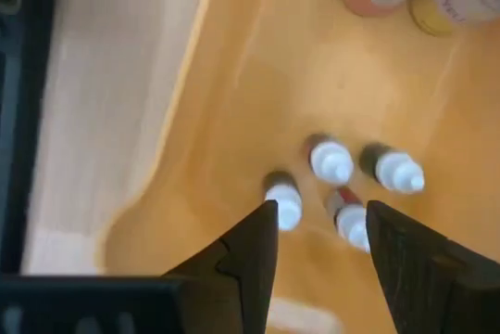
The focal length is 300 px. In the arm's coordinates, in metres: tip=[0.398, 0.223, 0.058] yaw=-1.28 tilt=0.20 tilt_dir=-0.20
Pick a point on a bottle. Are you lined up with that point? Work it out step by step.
Bottle: pixel (388, 165)
Going straight down, the gripper lands at: (299, 182)
Gap right in the picture ≈ 0.041 m
Gap up in the picture ≈ 0.012 m
Picture right, in the arm's axes = (cos(yaw), sin(yaw)) = (cos(-1.28), sin(-1.28)) = (0.287, -0.958)
Picture up, in the arm's axes = (-sin(yaw), cos(yaw)) = (0.958, 0.287)
Move = gap right * picture right + gap up * picture up = 0.041 * (0.287, -0.958) + 0.012 * (0.958, 0.287) = (0.023, -0.036) m
New position = tip + move = (0.398, 0.223) + (0.023, -0.036) = (0.421, 0.187) m
Distance to move = sqrt(0.023^2 + (-0.036)^2) = 0.043 m
Lined up (within 0.02 m)? 0.043 >= 0.02, so no
